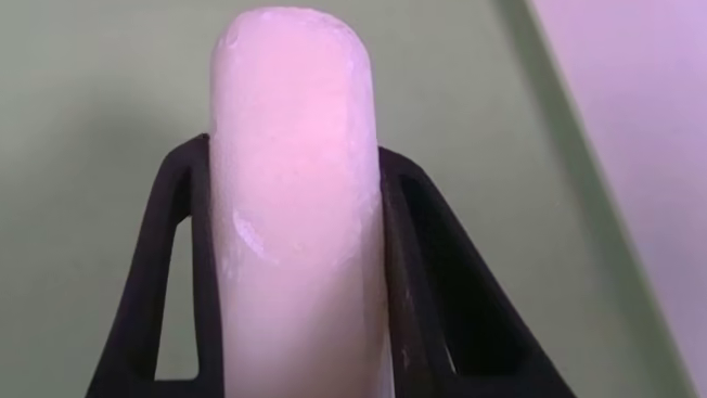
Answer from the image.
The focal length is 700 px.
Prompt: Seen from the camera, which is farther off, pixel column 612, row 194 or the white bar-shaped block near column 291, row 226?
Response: Pixel column 612, row 194 is the farther one.

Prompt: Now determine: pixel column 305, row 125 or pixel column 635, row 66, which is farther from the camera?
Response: Probably pixel column 635, row 66.

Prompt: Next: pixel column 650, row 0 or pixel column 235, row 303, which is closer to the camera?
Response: Pixel column 235, row 303 sits closer.

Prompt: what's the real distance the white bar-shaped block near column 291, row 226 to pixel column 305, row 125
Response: roughly 23 mm

